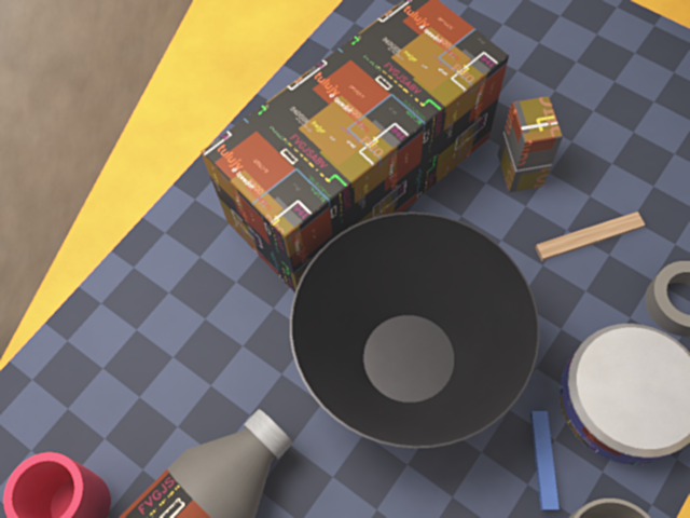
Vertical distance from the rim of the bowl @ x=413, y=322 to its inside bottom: 0.071 m
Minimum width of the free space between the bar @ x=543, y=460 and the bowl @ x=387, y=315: 0.045 m
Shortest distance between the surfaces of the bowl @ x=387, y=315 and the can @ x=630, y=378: 0.044 m
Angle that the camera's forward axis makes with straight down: 25 deg
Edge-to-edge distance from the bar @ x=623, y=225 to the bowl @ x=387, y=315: 0.075 m
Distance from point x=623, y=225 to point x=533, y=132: 0.104 m
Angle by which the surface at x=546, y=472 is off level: 0 deg
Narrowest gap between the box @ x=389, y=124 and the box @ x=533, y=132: 0.014 m
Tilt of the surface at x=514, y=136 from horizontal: 90 deg
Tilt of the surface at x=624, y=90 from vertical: 90 deg
